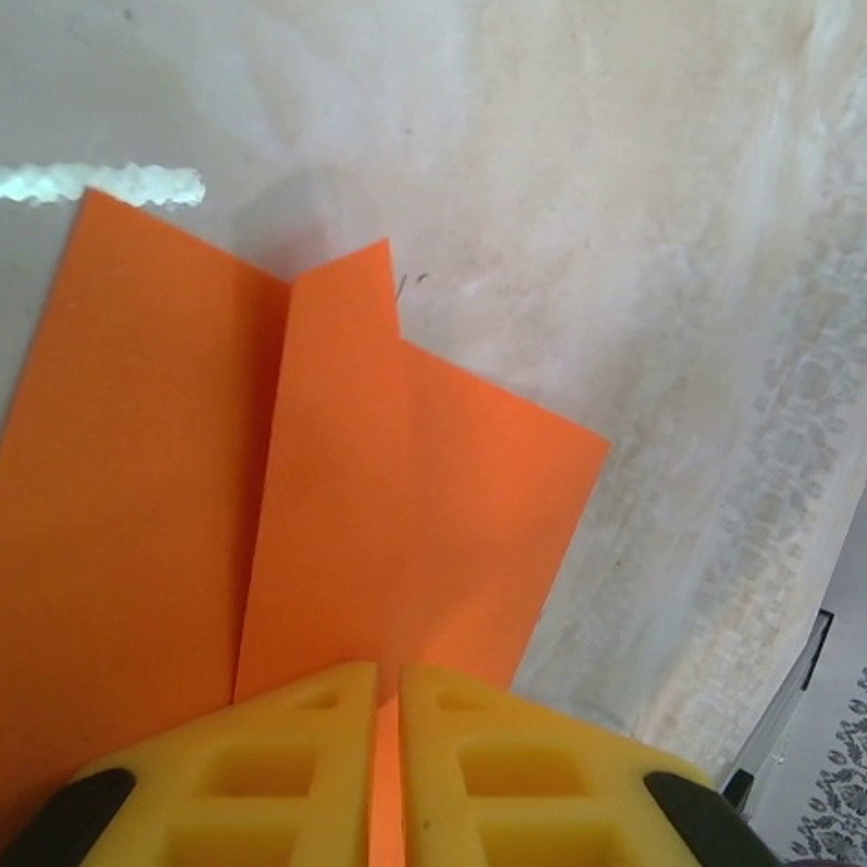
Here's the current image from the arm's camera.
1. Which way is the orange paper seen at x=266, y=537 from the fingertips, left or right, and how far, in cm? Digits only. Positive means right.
-1.2
